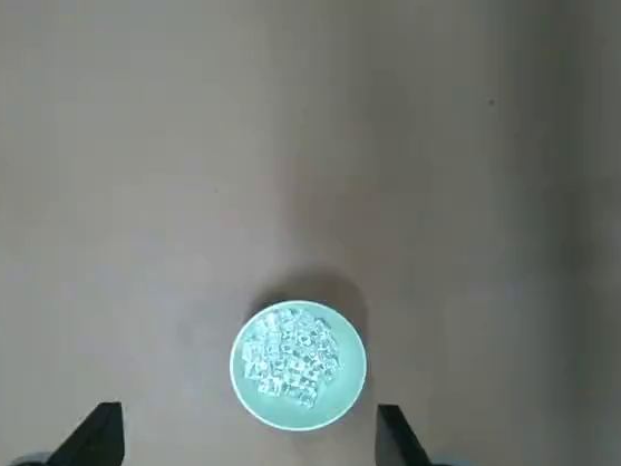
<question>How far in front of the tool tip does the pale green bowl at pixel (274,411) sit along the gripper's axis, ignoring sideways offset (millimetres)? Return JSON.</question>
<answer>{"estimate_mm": 282}</answer>
